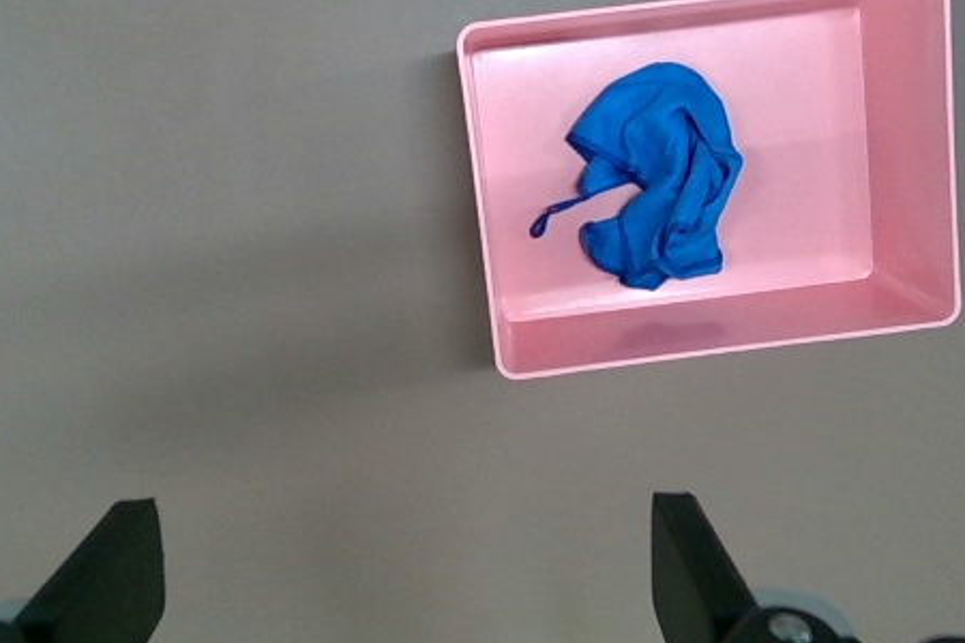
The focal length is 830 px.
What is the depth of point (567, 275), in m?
0.665
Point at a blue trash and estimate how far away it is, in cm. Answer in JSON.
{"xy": [655, 174], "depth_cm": 62.0}
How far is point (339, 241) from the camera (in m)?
0.659
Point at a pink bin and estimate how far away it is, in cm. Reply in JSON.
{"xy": [715, 333], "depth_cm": 60.9}
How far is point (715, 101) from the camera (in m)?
0.624
